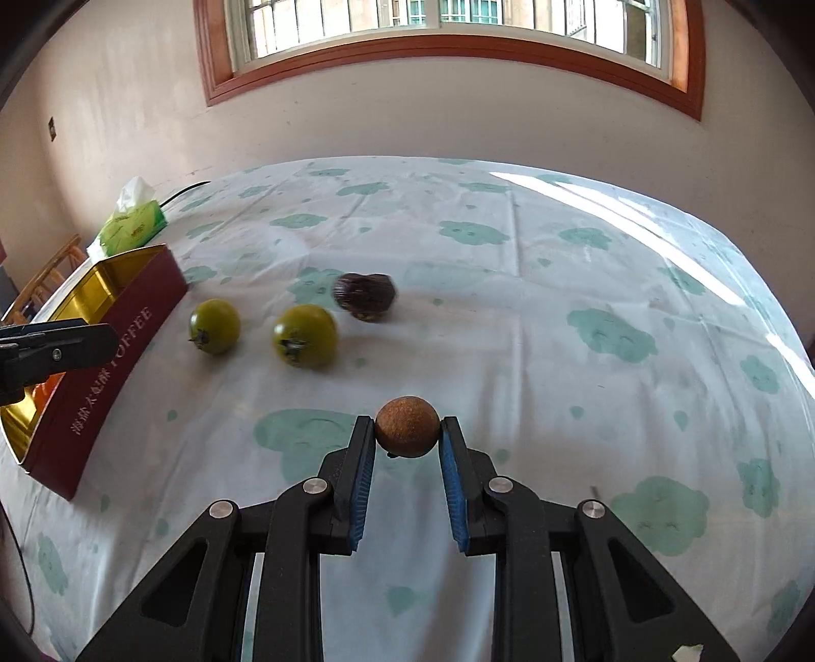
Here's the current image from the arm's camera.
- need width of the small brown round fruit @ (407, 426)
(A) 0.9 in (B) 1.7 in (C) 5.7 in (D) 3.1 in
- A
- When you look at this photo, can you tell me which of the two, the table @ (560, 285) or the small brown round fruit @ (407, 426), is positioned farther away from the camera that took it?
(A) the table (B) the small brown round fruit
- A
